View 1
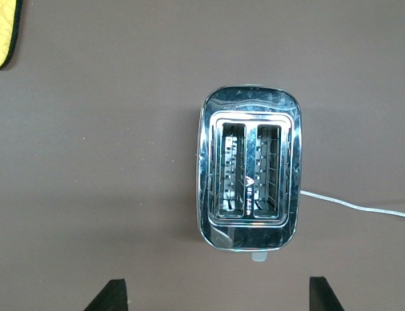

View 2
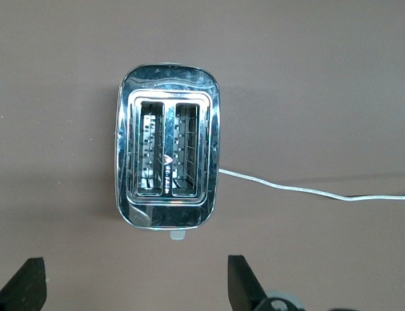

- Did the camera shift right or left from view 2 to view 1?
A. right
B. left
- B
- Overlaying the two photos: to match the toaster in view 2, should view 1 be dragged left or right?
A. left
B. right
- A
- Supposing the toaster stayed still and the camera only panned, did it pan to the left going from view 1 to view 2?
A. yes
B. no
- B
